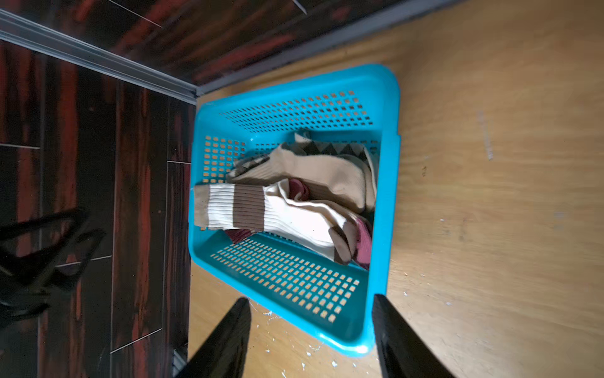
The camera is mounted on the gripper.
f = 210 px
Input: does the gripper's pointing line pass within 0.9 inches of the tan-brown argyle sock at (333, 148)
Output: no
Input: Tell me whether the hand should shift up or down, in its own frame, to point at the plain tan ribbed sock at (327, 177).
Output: down
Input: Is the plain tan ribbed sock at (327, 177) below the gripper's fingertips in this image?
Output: no
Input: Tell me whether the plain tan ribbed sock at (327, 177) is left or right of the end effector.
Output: right
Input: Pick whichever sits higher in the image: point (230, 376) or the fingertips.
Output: the fingertips
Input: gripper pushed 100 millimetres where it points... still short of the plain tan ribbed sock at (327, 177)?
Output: yes
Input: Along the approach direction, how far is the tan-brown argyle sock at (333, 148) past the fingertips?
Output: 24.6 centimetres
